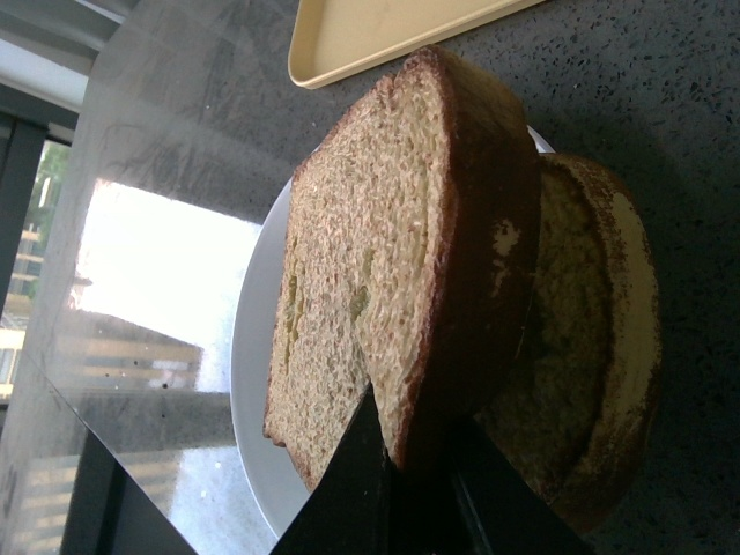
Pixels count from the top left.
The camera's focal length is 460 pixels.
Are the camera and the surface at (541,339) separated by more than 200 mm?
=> No
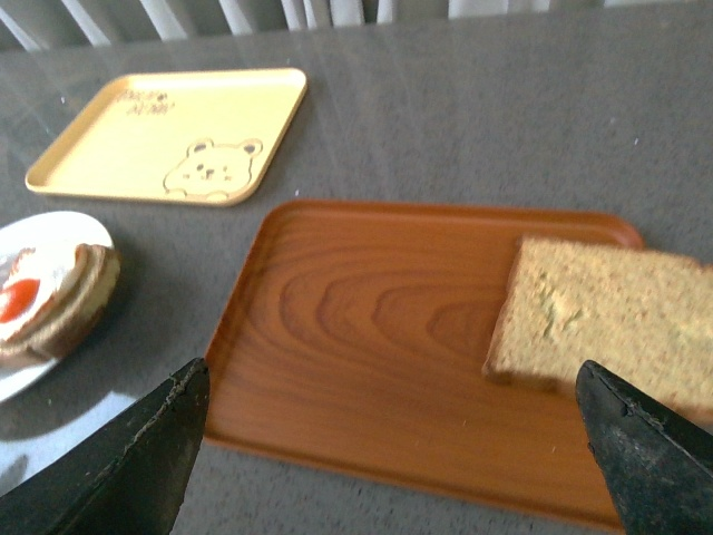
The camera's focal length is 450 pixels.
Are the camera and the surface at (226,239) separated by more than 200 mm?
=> Yes
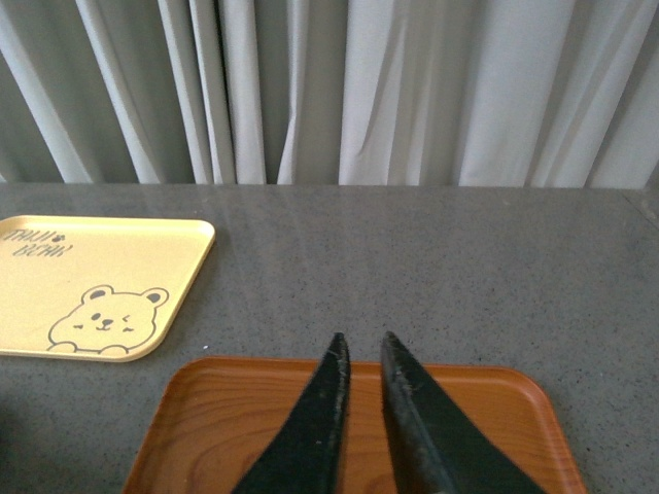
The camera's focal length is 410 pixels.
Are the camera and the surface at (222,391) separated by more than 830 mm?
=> No
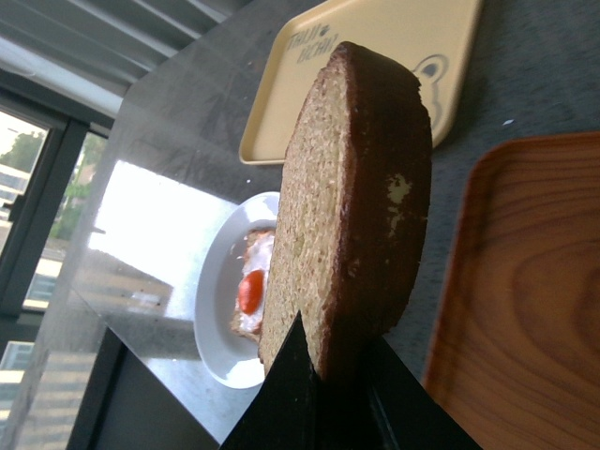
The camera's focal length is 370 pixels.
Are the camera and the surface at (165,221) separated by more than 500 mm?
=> Yes
